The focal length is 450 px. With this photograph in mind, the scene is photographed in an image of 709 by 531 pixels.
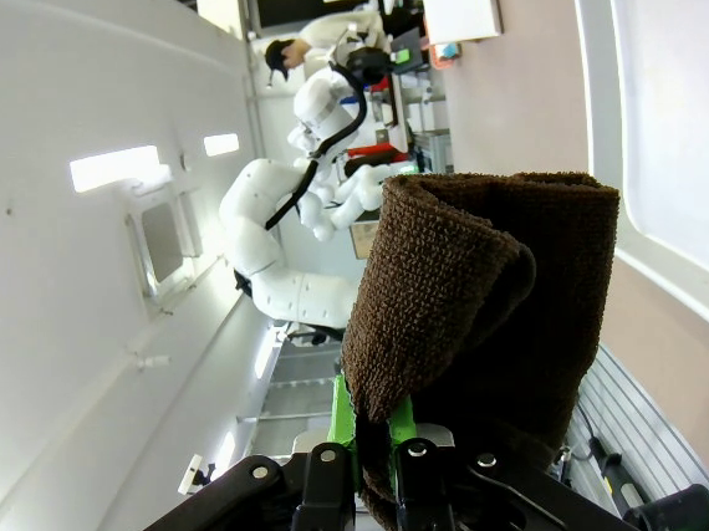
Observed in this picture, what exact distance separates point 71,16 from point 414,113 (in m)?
2.28

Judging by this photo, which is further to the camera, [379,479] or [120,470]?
[120,470]

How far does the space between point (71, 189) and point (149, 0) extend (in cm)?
200.9

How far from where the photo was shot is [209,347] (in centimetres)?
372.6

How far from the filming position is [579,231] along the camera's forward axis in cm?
11.3

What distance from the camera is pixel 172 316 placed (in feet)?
10.27

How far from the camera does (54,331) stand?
72.76 inches

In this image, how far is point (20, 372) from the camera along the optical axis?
5.135 ft

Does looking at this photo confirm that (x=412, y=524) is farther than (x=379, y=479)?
No

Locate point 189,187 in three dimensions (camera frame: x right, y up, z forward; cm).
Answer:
(-140.9, 67.0, 367.0)

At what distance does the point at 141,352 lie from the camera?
2.63 m

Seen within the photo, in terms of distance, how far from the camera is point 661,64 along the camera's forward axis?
9.29 inches

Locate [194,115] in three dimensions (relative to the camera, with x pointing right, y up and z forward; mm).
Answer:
(-1476, 1390, 3859)

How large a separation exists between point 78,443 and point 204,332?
72.13 inches

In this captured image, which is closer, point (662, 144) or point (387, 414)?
point (387, 414)

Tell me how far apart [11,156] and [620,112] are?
224.5cm

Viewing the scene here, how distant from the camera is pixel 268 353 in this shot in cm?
516.9

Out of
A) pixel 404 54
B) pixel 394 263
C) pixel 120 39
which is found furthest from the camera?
pixel 120 39

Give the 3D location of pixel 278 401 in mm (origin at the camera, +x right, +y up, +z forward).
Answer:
(-838, -1484, 4773)

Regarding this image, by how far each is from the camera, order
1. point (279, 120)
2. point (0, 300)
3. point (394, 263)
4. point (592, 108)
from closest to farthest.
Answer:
1. point (394, 263)
2. point (592, 108)
3. point (0, 300)
4. point (279, 120)

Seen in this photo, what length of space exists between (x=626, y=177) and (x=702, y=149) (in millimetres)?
96

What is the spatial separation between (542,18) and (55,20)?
2.59 m

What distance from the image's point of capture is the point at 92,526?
176.5cm
